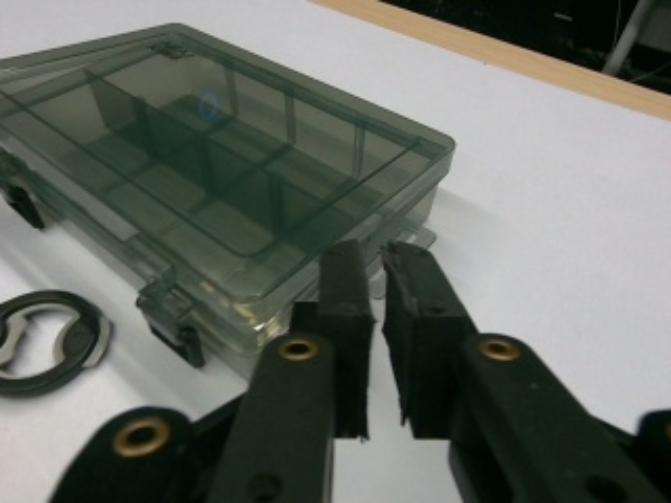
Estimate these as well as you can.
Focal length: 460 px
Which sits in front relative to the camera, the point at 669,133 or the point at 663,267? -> The point at 663,267.
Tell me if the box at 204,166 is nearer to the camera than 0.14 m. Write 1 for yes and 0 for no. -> 0
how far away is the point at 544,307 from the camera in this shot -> 0.203 m.
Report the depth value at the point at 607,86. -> 0.390 m.
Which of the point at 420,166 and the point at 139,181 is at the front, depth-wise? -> The point at 420,166.
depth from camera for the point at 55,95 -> 0.241 m.
